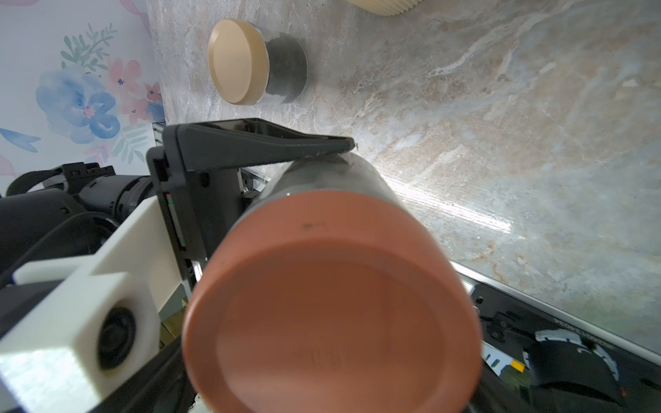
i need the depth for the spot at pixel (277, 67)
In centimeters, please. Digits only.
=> 28.1
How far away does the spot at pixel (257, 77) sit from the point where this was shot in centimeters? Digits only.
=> 26.1
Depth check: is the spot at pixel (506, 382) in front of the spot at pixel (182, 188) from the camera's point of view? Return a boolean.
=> false
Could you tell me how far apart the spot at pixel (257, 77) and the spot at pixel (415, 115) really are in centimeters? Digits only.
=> 18.9
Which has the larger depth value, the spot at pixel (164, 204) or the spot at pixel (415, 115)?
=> spot at pixel (415, 115)
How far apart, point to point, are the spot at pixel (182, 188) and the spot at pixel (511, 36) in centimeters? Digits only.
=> 29.9
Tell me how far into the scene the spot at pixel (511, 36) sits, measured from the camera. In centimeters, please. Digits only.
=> 21.3
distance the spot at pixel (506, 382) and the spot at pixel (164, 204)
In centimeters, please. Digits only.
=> 44.4
